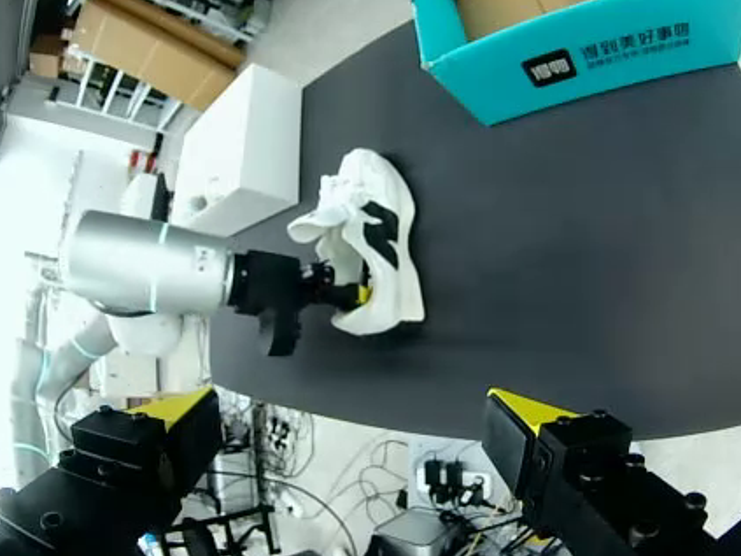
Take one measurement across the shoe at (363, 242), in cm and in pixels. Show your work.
Actual span ≈ 22.5 cm
Endpoints: (331, 177), (402, 320)
Span in the image = √((402 - 331)² + (320 - 177)²) = 160 px
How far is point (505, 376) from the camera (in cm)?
40.7
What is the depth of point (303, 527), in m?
1.67
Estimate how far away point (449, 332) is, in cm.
47.0
